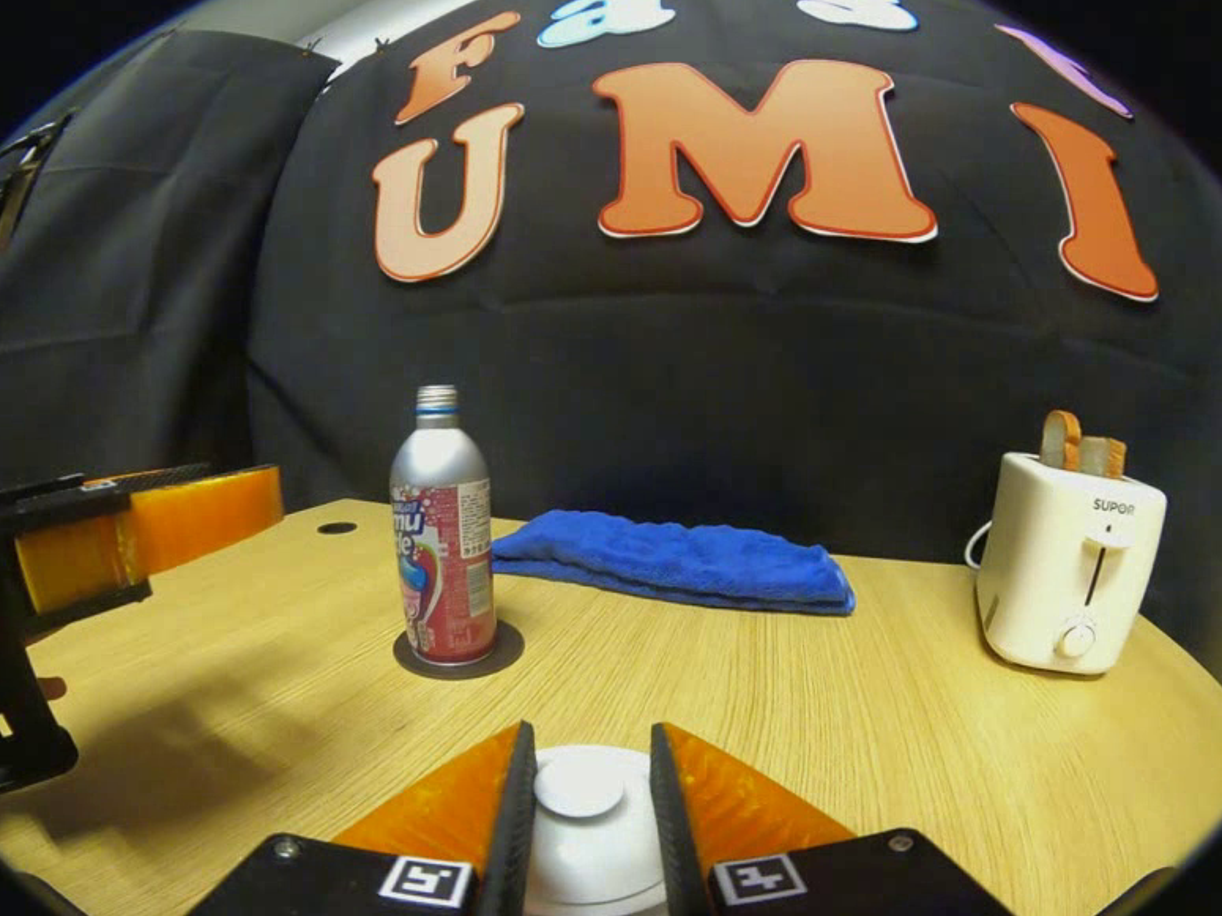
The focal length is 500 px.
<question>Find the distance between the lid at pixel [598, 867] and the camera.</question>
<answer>10.6 centimeters.</answer>
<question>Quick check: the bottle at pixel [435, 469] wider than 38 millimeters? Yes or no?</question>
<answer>Yes.</answer>
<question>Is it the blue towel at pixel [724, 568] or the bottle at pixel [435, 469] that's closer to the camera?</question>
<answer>The bottle.</answer>
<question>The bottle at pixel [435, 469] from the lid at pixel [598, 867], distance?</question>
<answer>23.0 centimeters.</answer>
